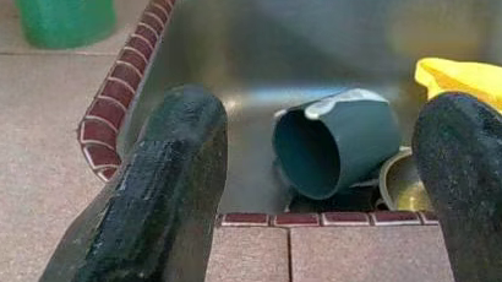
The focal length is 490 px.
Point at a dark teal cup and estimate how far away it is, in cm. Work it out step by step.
Pixel: (331, 144)
Edges: (278, 162), (398, 125)
Apparent size = √((398 - 278)² + (162 - 125)²) = 126 px
Real size ≈ 11.2 cm
Distance from the camera = focal length · real size / apparent size = 490 · 11.2 / 126 = 43.6 cm
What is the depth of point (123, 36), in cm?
34.0
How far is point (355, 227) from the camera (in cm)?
19.2
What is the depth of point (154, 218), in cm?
6.5
